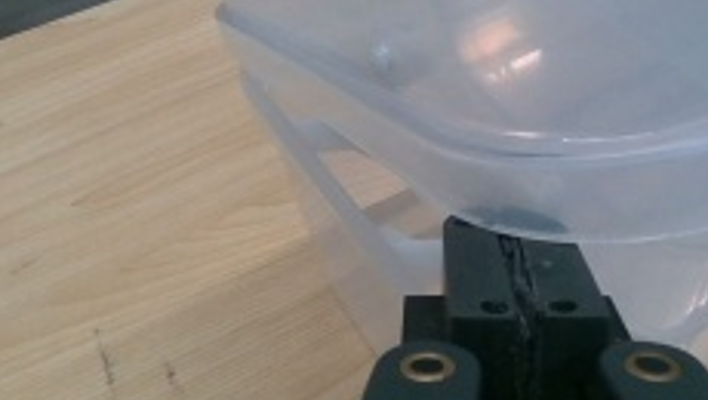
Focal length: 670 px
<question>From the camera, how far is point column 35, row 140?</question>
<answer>37.9 cm.</answer>
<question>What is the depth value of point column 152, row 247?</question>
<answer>31.3 cm.</answer>
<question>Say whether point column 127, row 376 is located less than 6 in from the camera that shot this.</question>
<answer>No.</answer>
